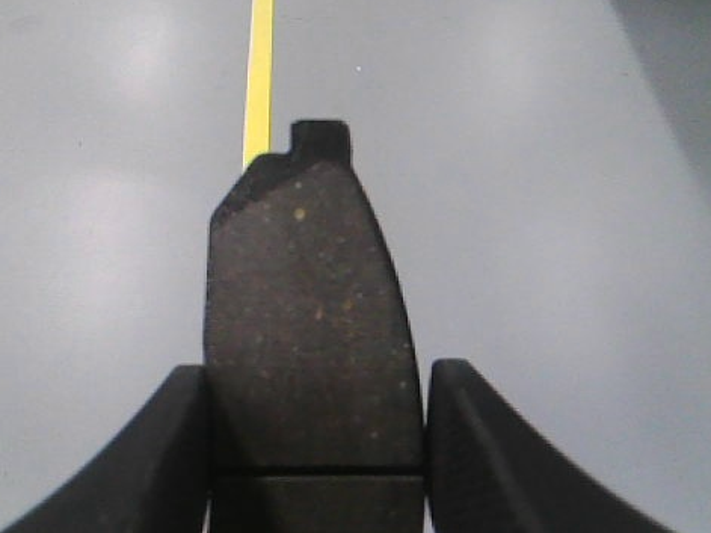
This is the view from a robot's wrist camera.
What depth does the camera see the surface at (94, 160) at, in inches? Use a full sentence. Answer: The range from the camera to the surface at (94, 160) is 60.3 inches.
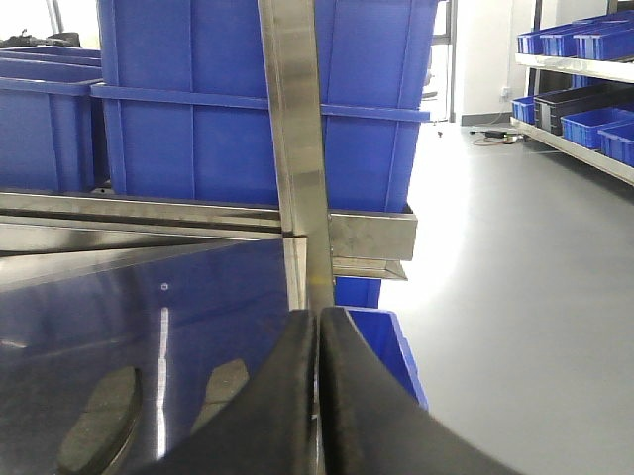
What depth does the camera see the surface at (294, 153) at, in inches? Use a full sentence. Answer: The range from the camera to the surface at (294, 153) is 24.2 inches.
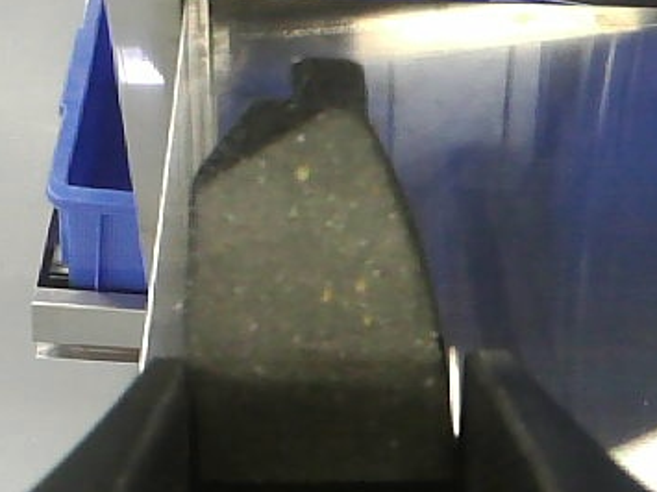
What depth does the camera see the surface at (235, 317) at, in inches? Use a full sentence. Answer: The range from the camera to the surface at (235, 317) is 4.4 inches.
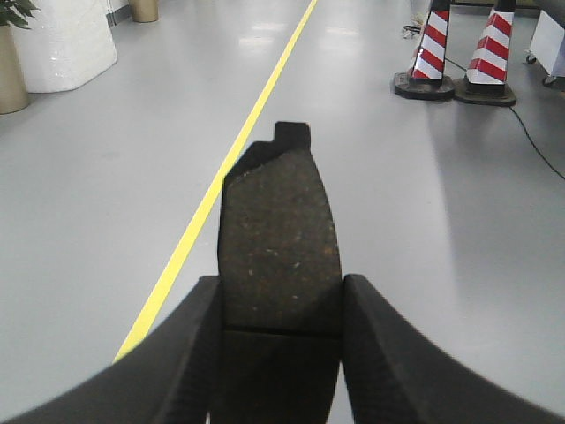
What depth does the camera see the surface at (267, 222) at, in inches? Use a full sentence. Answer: The range from the camera to the surface at (267, 222) is 4.9 inches.
